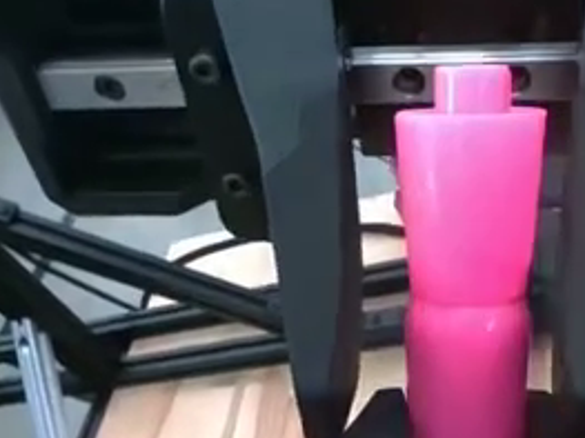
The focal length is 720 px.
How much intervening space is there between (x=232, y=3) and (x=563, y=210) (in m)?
0.06

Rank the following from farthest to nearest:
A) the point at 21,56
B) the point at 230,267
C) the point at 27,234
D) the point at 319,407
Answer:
the point at 230,267
the point at 27,234
the point at 21,56
the point at 319,407

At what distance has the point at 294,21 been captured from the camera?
4.38 inches

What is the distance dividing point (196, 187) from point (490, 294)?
8.7cm

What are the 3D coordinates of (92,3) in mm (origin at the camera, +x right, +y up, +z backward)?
(-35, 39, -141)

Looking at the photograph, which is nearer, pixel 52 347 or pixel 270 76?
pixel 270 76

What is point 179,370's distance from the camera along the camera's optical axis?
0.62 meters

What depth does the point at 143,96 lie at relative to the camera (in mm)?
144

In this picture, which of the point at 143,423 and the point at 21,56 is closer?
the point at 21,56

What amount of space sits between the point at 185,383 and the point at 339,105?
1.795 feet

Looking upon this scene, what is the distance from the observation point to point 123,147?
0.16 metres

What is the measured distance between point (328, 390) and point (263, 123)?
4.0 cm

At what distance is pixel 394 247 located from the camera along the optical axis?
613 mm

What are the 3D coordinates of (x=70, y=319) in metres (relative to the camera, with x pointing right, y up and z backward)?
(-0.176, -0.082, -0.606)

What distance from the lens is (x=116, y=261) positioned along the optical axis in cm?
52.9

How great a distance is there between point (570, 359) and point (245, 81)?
2.41 inches

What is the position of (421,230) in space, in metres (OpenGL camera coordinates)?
(0.015, -0.001, -0.083)

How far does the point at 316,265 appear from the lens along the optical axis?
94 mm

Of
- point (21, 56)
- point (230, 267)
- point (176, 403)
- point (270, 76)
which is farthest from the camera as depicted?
point (230, 267)

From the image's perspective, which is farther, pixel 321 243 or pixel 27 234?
pixel 27 234

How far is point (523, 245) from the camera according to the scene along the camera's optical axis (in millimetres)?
81

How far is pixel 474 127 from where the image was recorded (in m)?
0.08
